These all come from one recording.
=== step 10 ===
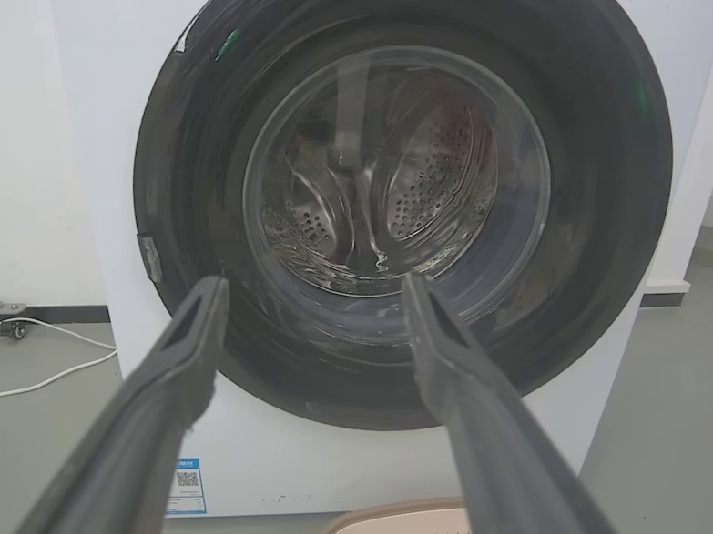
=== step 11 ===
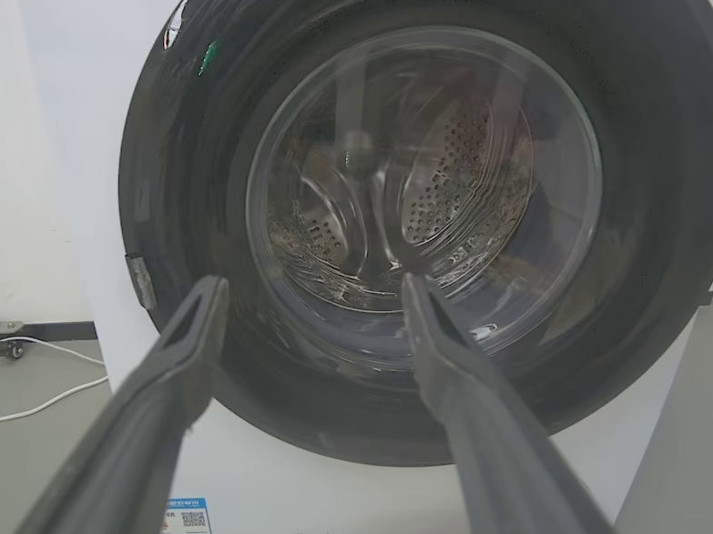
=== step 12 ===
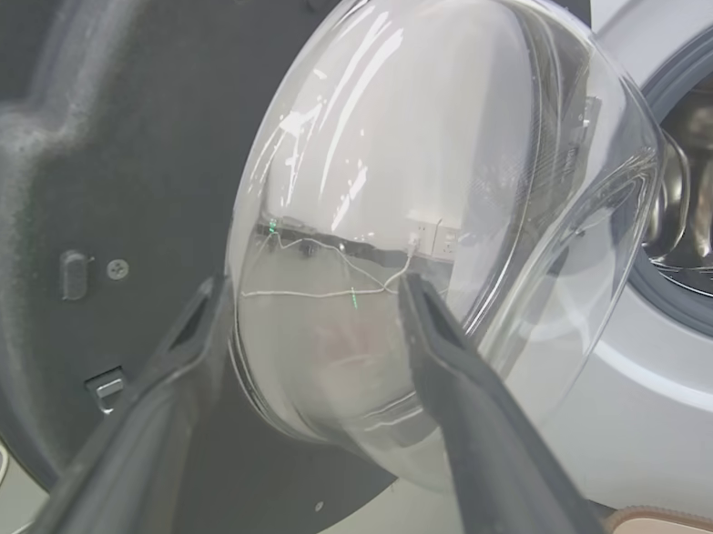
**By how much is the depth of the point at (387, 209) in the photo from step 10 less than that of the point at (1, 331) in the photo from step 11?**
47.0 centimeters

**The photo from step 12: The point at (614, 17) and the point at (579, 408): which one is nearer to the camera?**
the point at (614, 17)

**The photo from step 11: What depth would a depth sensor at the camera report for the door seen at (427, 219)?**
46.6 centimeters

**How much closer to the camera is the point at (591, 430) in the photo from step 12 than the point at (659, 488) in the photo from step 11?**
12.8 centimeters

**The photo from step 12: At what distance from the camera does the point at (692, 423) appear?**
53.4 centimeters

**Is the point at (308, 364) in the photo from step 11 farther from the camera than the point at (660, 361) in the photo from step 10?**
no

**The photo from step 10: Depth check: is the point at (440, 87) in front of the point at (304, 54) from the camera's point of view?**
no

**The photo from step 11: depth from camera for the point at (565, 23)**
32.0 centimeters

